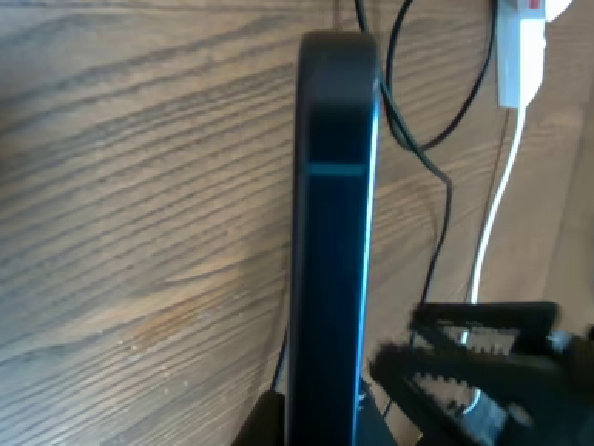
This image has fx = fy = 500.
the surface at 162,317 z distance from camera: 25.0 centimetres
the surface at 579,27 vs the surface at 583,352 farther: The surface at 579,27
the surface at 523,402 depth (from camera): 19.2 centimetres
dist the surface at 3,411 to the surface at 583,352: 24.5 centimetres
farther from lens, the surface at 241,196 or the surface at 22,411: The surface at 241,196
